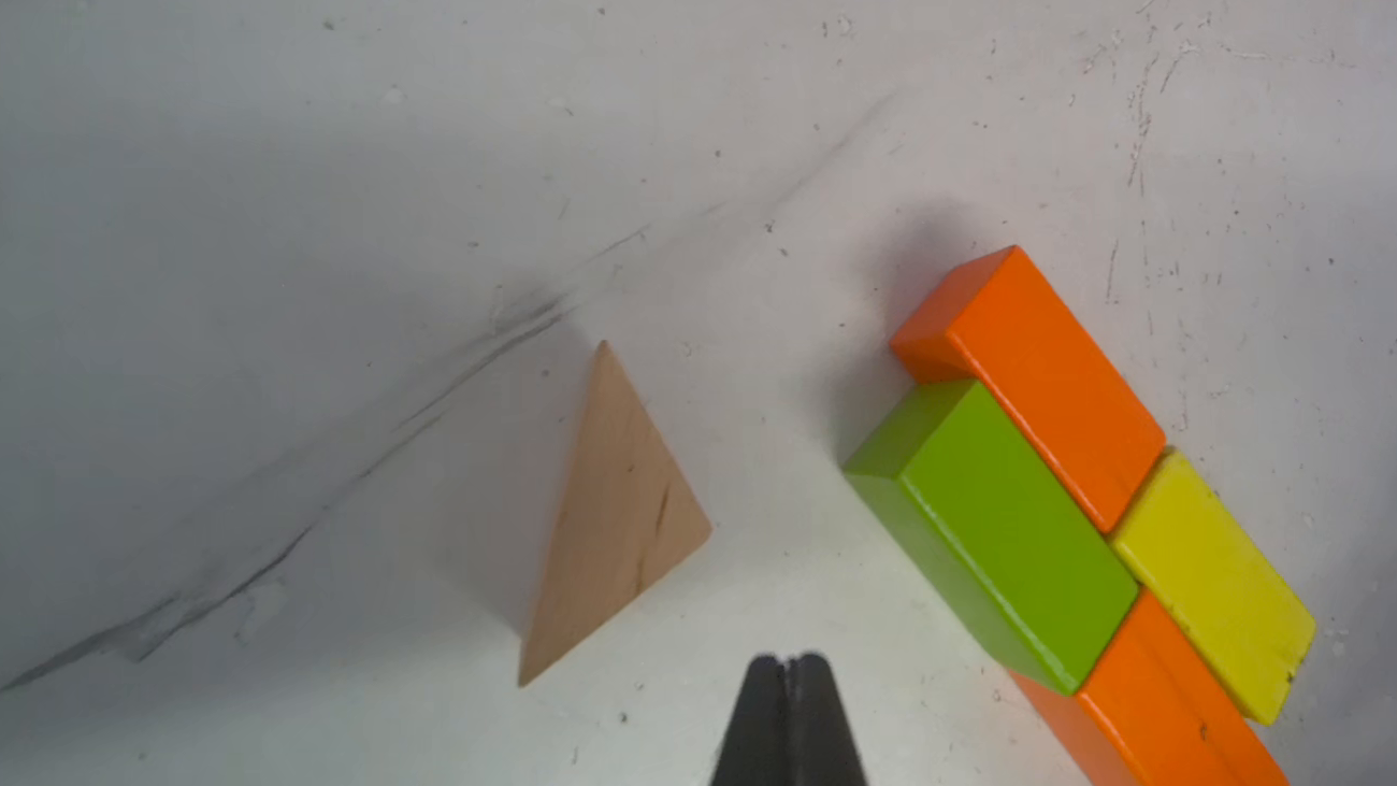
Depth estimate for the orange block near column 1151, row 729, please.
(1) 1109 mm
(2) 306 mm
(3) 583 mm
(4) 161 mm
(4)
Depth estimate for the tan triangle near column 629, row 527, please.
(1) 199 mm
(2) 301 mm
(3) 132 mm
(3)
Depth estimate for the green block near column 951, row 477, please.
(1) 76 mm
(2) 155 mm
(2)
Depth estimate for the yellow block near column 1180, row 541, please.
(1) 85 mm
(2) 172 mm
(2)
